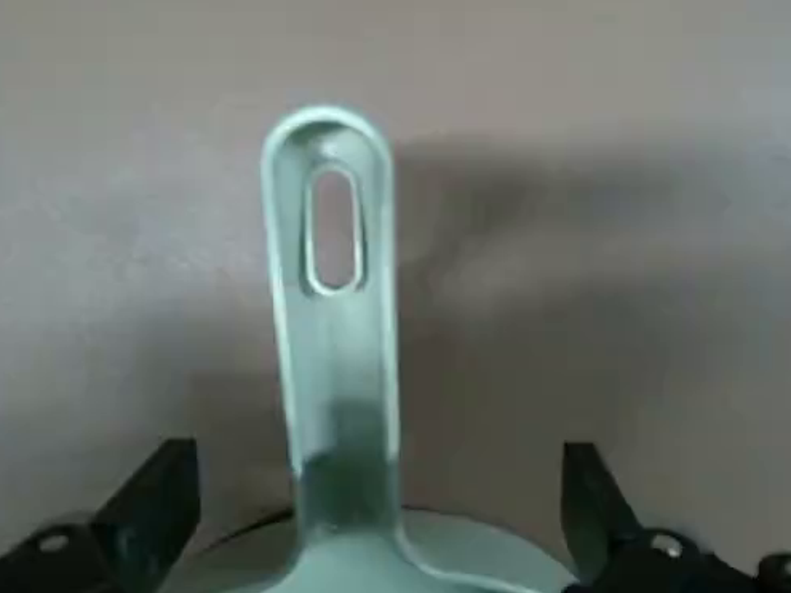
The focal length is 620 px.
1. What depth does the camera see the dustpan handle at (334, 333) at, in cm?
About 17.0 centimeters from the camera.
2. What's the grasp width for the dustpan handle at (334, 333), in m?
Best guess: 0.032 meters.
